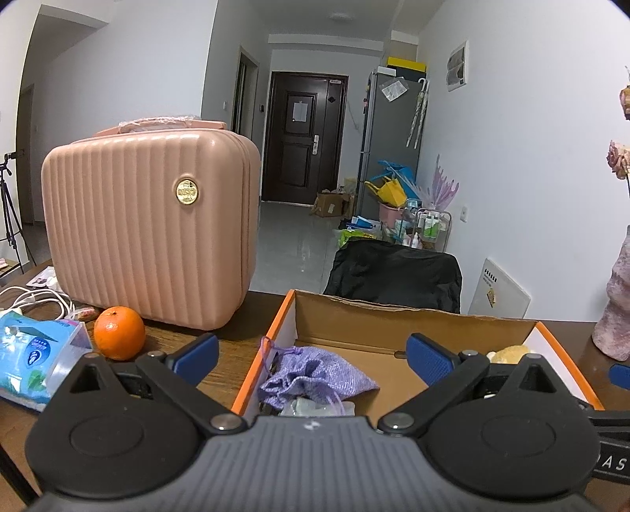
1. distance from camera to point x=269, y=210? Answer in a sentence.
The distance between the camera and point x=269, y=210 comes out to 417 centimetres.
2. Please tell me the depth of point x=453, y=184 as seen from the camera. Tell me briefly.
The depth of point x=453, y=184 is 176 centimetres.
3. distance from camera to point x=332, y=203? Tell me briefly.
By my estimate, point x=332, y=203 is 400 centimetres from the camera.
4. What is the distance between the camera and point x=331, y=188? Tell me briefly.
Measured from the camera, point x=331, y=188 is 455 centimetres away.
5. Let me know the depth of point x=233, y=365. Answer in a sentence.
In this image, the depth of point x=233, y=365 is roughly 30 centimetres.
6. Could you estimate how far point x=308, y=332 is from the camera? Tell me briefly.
Measured from the camera, point x=308, y=332 is 35 centimetres away.
